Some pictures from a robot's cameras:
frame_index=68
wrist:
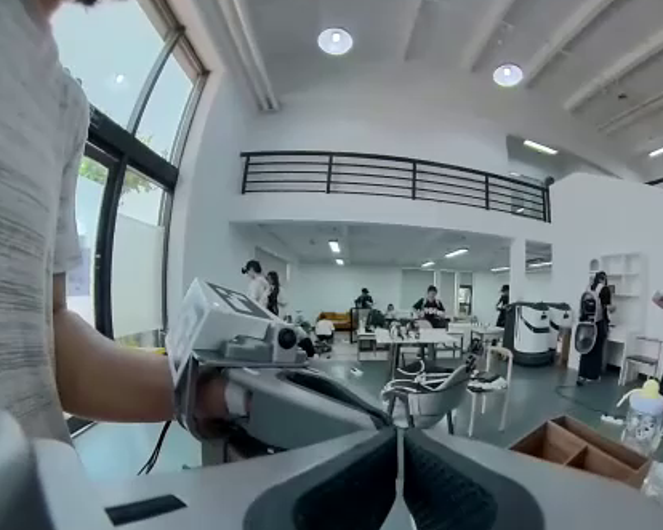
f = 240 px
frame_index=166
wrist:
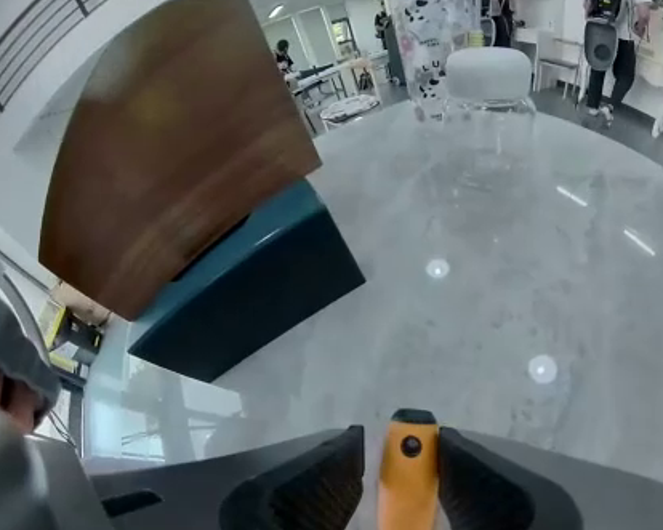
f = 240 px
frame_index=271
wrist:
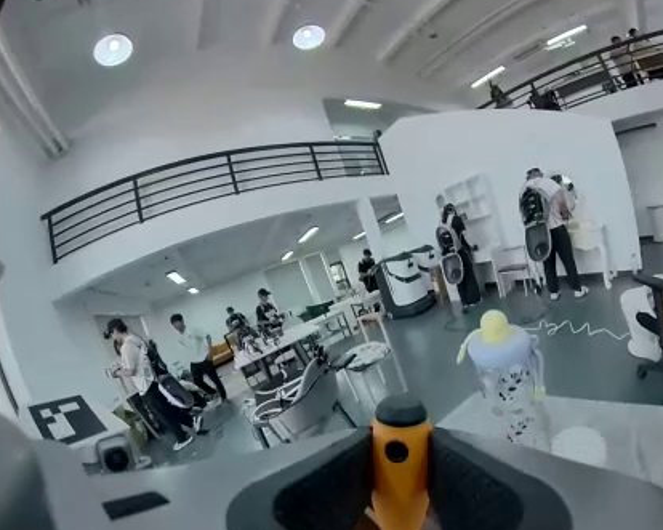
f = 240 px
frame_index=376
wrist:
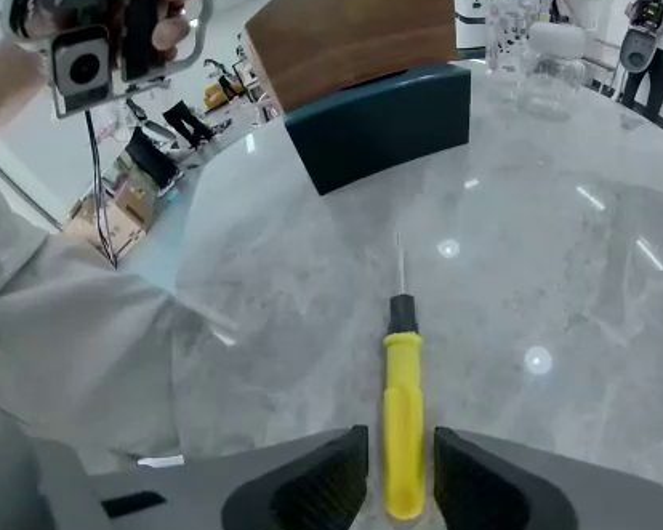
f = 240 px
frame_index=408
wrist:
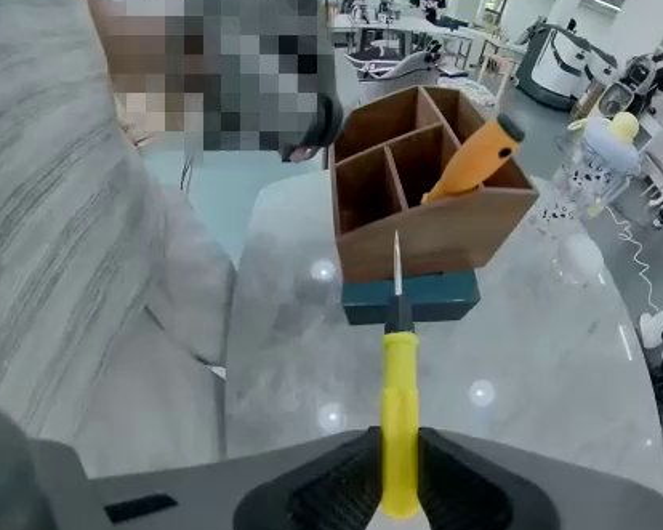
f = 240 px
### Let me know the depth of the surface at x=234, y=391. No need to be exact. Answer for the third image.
12 feet or so.

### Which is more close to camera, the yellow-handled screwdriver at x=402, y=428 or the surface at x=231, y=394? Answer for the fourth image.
Looks like the yellow-handled screwdriver at x=402, y=428.

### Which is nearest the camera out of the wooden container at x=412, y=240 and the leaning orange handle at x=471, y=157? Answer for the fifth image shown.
That would be the leaning orange handle.

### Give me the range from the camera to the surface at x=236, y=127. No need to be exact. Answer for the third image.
It's roughly 13 feet from the lens.

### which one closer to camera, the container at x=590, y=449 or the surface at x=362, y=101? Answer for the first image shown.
Pretty sure it's the container at x=590, y=449.

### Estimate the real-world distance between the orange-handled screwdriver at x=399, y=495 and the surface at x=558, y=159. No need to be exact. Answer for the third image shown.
About 13 feet, straight-line.

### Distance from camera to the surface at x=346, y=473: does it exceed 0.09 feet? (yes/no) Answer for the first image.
yes

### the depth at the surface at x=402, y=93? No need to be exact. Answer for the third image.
Approximately 16 feet.

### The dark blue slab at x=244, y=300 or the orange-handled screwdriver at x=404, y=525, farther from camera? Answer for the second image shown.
the dark blue slab

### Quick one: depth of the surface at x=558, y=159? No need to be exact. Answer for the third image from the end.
It's 7 feet away.

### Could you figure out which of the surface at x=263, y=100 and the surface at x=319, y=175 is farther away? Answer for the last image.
The surface at x=319, y=175 is farther.

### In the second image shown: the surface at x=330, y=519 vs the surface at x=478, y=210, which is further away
The surface at x=478, y=210, it's more distant.

